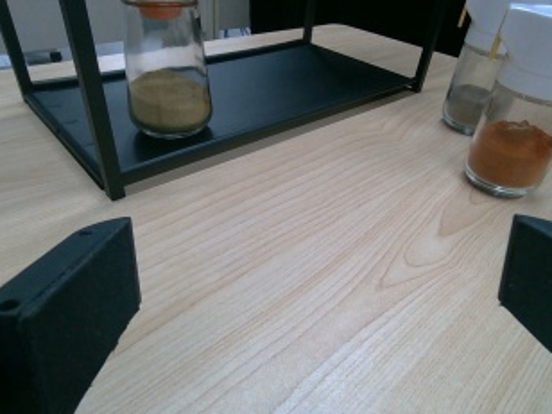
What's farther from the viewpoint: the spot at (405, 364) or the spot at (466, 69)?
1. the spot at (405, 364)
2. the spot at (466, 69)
2
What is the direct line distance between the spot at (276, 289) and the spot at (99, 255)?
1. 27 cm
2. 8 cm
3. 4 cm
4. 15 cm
4
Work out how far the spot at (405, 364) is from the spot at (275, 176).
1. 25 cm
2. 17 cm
2
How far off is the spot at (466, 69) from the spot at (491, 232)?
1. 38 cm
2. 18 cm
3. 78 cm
2
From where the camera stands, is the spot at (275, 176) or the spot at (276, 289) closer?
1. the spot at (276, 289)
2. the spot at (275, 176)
1
